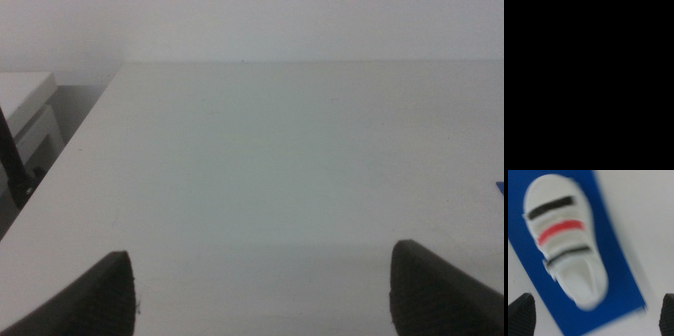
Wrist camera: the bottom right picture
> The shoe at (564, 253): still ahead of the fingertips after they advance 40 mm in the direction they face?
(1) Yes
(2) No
1
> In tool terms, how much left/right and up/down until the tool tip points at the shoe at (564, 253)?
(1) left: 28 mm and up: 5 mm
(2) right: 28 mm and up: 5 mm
1
